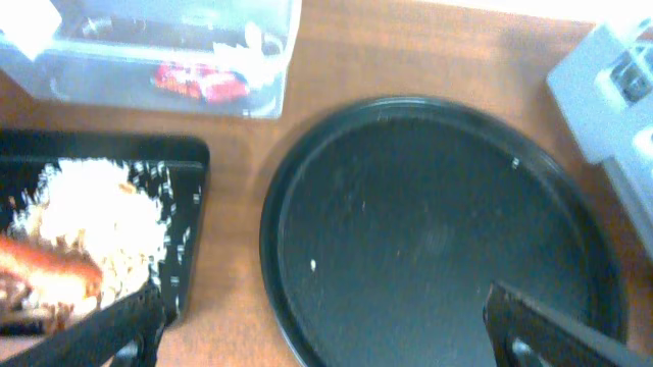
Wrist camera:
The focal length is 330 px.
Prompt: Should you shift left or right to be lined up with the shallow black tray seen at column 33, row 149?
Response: left

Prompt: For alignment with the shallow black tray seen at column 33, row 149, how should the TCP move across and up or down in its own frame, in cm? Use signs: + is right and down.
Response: (-30.1, 4.4)

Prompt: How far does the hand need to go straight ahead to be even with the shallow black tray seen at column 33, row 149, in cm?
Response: 24.6

